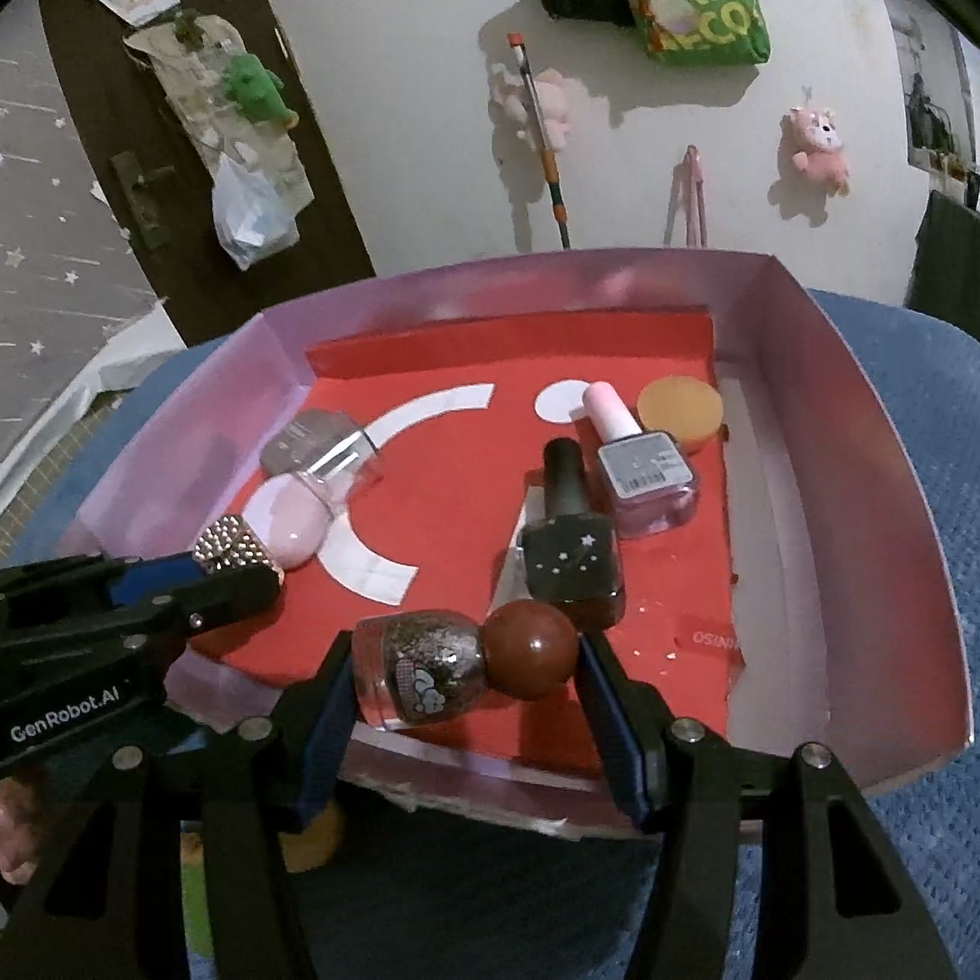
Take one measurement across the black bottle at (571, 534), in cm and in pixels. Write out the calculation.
Actual size ~ 3.1 cm
Edges: (520, 543), (613, 528)
Size in pixels = sqrt((613 - 520)**2 + (543 - 528)**2) = 94 px
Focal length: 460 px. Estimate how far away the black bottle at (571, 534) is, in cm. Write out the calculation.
Distance = focal length * actual size / size in pixels = 460 * 3.1 / 94 = 15.2 cm
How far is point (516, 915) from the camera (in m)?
0.095
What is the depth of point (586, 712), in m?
0.103
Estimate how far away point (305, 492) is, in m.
0.198
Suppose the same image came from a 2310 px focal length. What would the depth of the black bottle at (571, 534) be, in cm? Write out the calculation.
Distance = focal length * actual size / size in pixels = 2310 * 3.1 / 94 = 76.2 cm
